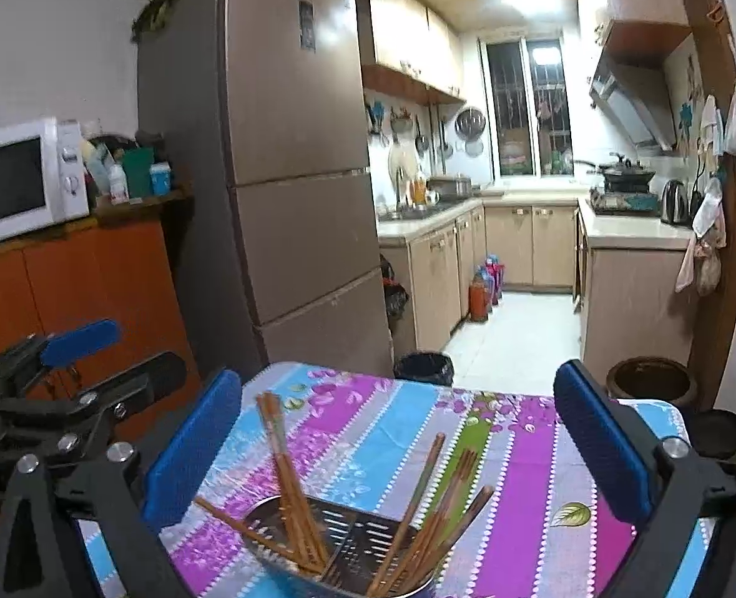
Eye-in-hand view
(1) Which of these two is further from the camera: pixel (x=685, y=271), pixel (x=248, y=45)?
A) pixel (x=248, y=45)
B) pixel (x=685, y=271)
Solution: B
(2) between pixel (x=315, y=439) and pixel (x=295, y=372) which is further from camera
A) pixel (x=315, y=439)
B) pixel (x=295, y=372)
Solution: B
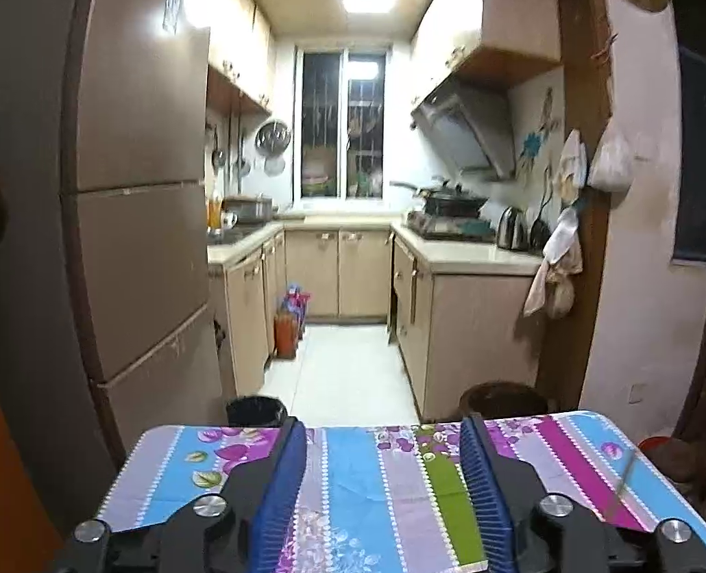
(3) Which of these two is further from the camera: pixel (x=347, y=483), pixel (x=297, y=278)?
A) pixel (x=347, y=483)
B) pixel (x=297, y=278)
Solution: B
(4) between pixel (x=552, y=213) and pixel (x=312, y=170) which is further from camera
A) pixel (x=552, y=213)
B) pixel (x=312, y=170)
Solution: B
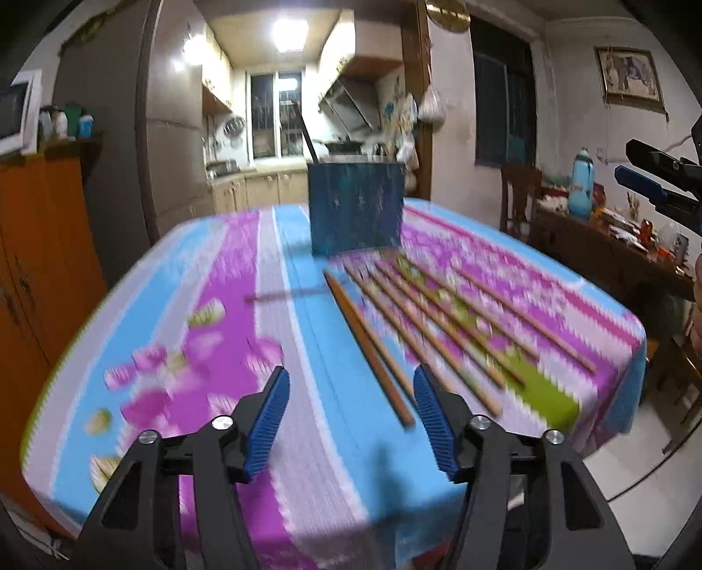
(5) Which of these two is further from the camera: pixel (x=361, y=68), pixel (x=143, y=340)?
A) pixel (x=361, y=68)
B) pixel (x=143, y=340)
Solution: A
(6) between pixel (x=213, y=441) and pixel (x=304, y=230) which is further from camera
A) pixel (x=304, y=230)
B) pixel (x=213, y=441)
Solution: A
